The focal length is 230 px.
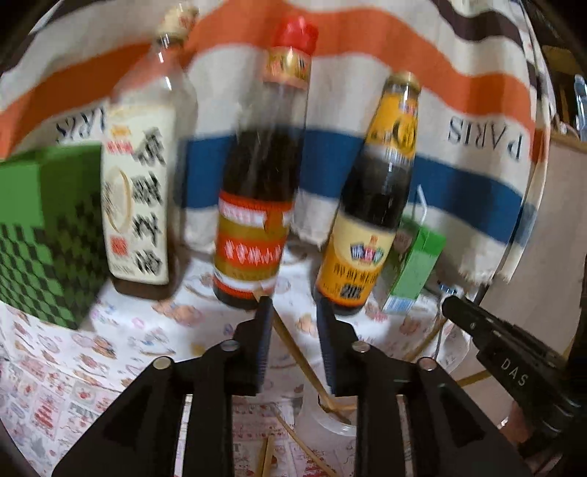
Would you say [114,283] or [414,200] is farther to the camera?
[414,200]

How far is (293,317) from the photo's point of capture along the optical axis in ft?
0.68

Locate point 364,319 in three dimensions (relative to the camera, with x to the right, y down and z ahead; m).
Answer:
(0.078, 0.081, 0.226)

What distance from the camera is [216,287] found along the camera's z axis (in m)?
0.20

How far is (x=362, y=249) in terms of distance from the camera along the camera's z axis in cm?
19.0

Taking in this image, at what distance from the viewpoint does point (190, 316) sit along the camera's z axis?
173 mm

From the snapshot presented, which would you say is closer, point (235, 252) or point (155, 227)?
point (155, 227)

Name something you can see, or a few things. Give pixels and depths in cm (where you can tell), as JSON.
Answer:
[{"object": "clear cup", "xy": [323, 421]}, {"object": "leaning chopstick", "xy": [293, 352], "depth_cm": 16.8}]

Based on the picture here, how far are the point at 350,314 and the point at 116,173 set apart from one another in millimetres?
247

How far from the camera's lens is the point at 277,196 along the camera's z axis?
165 mm

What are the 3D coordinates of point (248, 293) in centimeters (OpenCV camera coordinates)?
(-3.8, 4.2, 19.1)

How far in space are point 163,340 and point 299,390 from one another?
18.1 cm

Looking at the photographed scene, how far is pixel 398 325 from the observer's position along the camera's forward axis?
23.4 centimetres

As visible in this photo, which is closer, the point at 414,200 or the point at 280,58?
the point at 280,58

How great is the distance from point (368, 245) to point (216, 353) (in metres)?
0.15

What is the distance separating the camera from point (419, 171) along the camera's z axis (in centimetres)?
22.8

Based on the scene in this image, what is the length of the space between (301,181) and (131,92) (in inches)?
6.64

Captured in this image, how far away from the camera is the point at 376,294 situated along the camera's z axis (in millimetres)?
260
